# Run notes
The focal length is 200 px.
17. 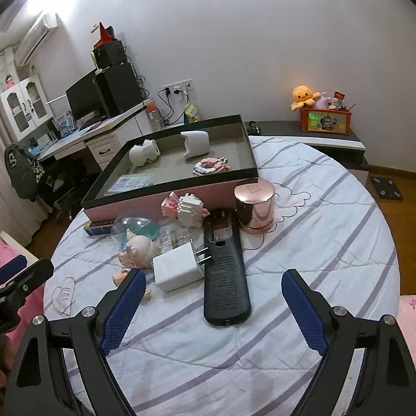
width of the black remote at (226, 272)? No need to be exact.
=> Approximately 4 centimeters.
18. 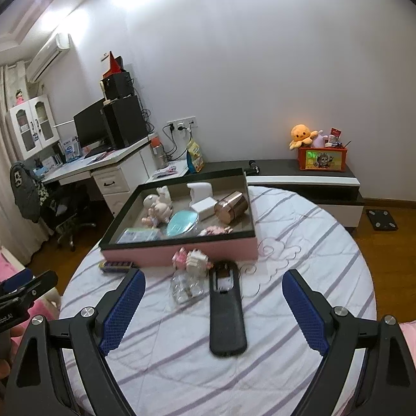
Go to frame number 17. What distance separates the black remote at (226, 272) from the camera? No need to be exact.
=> Close to 19 centimeters.
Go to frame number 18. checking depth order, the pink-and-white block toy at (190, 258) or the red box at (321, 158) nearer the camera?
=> The pink-and-white block toy is the nearer one.
